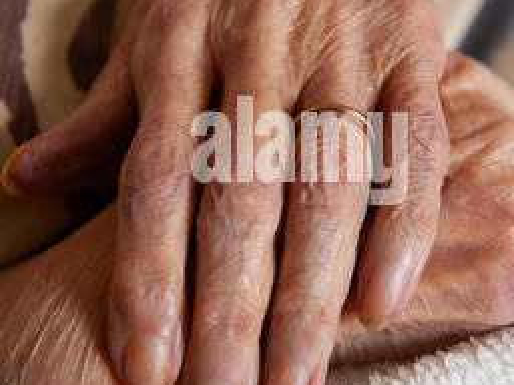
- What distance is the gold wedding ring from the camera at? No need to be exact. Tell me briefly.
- About 25 centimetres.
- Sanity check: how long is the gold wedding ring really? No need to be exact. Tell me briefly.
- About 2 centimetres, I think.
